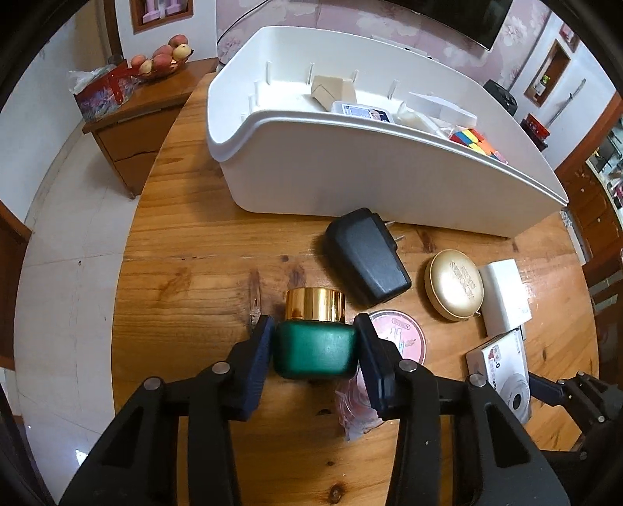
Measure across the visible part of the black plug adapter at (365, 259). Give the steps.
Physical size ≈ 5.6 cm
Edge pixels: (343, 215), (386, 301)
Size in pixels = √((386 - 343)² + (301 - 215)²) = 96 px
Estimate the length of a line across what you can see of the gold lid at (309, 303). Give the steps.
Physical size ≈ 2.9 cm
Edge pixels: (285, 302), (345, 305)
Size in pixels = √((345 - 285)² + (305 - 302)²) = 60 px
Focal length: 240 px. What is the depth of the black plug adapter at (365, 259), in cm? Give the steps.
Depth = focal length · physical size / size in pixels = 240 · 5.6 / 96 = 14.0 cm
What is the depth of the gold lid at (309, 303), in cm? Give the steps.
Depth = focal length · physical size / size in pixels = 240 · 2.9 / 60 = 11.6 cm
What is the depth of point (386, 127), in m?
0.090
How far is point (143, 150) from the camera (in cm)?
65.9
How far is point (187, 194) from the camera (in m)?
0.160
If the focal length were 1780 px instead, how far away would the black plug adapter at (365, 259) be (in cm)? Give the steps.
Depth = focal length · physical size / size in pixels = 1780 · 5.6 / 96 = 103.8 cm
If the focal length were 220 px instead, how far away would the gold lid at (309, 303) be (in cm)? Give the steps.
Depth = focal length · physical size / size in pixels = 220 · 2.9 / 60 = 10.6 cm
